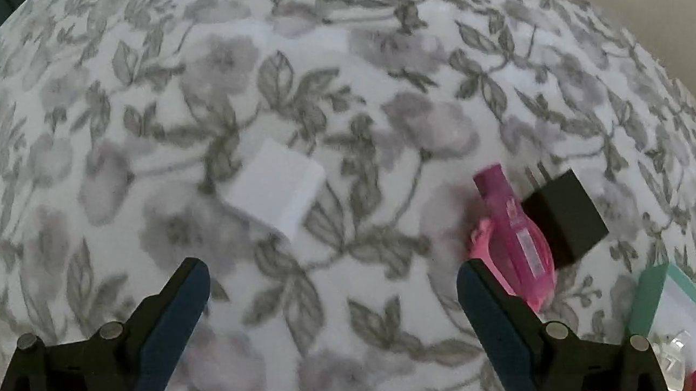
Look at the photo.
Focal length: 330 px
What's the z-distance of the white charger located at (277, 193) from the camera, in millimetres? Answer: It's roughly 168 millimetres from the lens.
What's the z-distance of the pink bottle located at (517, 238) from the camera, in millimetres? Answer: It's roughly 156 millimetres from the lens.
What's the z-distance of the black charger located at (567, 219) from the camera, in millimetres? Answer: It's roughly 158 millimetres from the lens.
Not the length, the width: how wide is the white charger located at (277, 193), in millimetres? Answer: My estimate is 42 millimetres.
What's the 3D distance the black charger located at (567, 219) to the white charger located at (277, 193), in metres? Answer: Around 0.167 metres.
